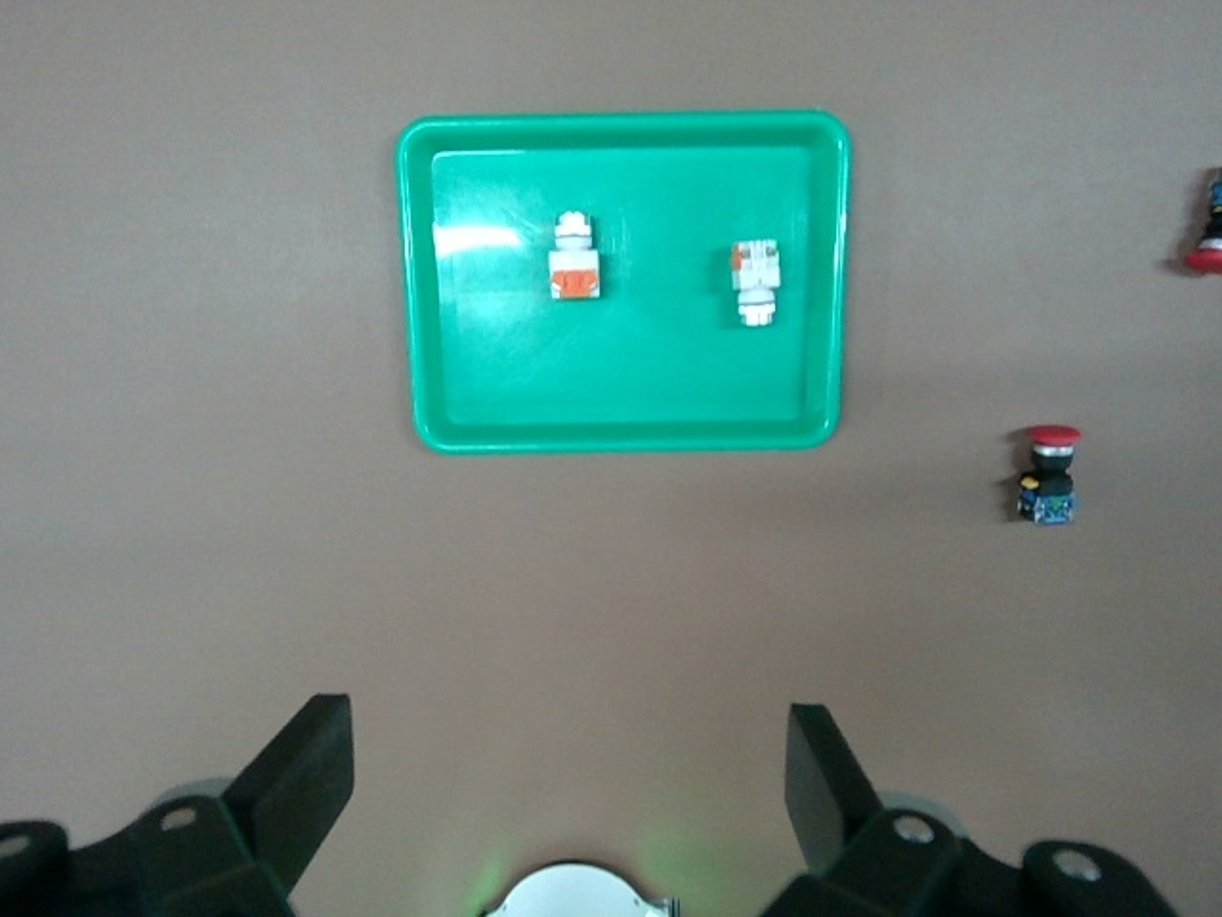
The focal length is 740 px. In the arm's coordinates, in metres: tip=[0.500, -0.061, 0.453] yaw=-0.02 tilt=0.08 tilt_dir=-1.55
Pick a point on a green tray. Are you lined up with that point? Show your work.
Green tray: at (621, 436)
Spot straight below the gripper: (602, 452)
Offset right in the image ≈ 0.015 m
Offset up in the image ≈ 0.012 m
Image right, in the arm's axes = (cos(yaw), sin(yaw)) = (cos(-0.02), sin(-0.02)) = (1.000, -0.020)
Image up, in the arm's axes = (-sin(yaw), cos(yaw)) = (0.020, 1.000)
Move = offset right × image right + offset up × image up = 0.015 × (1.000, -0.020) + 0.012 × (0.020, 1.000) = (0.015, 0.012) m
Target = tip + move = (0.500, -0.061) + (0.015, 0.012) = (0.515, -0.049) m
Distance to move = √(0.015² + 0.012²) = 0.019 m
Lined up (within 0.02 m)? 0.019 < 0.02, so yes
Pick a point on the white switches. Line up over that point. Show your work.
White switches: at (575, 256)
Spot straight below the gripper: (602, 452)
Offset right in the image ≈ -0.017 m
Offset up in the image ≈ 0.151 m
Image right, in the arm's axes = (cos(yaw), sin(yaw)) = (cos(-0.02), sin(-0.02)) = (1.000, -0.020)
Image up, in the arm's axes = (-sin(yaw), cos(yaw)) = (0.020, 1.000)
Move = offset right × image right + offset up × image up = -0.017 × (1.000, -0.020) + 0.151 × (0.020, 1.000) = (-0.014, 0.151) m
Target = tip + move = (0.500, -0.061) + (-0.014, 0.151) = (0.486, 0.090) m
Distance to move = √((-0.014)² + 0.151²) = 0.152 m
Lined up before moving (within 0.02 m)? 0.152 ≥ 0.02, so no
